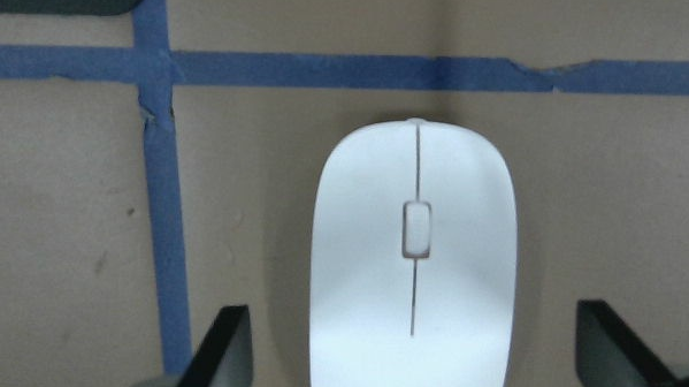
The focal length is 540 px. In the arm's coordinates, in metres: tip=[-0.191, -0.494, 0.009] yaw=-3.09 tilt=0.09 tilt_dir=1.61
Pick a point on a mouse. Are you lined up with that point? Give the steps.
Mouse: at (412, 277)
Where the gripper would land: (409, 314)
Offset right in the picture ≈ 0.000 m
Offset up in the picture ≈ 0.017 m
Picture right, in the arm's axes = (cos(yaw), sin(yaw)) = (cos(-3.09), sin(-3.09)) = (-0.999, -0.052)
Picture up, in the arm's axes = (-sin(yaw), cos(yaw)) = (0.052, -0.999)
Move = offset right · picture right + offset up · picture up = 0.000 · (-0.999, -0.052) + 0.017 · (0.052, -0.999) = (0.001, -0.017) m
Target = tip + move = (-0.191, -0.494) + (0.001, -0.017) = (-0.190, -0.511) m
Length of the move = √(0.001² + (-0.017)²) = 0.017 m
Lined up (within 0.02 m)? 0.017 < 0.02, so yes
